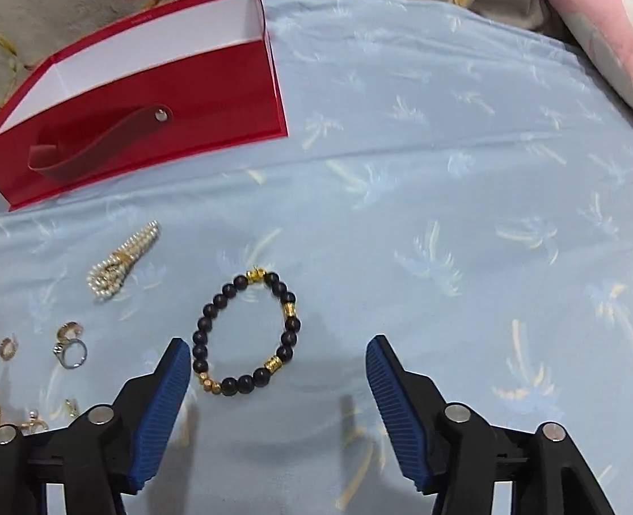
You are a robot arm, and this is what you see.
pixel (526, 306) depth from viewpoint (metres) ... 0.17
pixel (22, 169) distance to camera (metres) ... 0.25
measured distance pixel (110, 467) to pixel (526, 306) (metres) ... 0.20
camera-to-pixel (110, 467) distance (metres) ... 0.06
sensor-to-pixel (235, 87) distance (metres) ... 0.24
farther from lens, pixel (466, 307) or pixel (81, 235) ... pixel (81, 235)
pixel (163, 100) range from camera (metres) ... 0.24
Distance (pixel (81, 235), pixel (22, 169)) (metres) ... 0.13
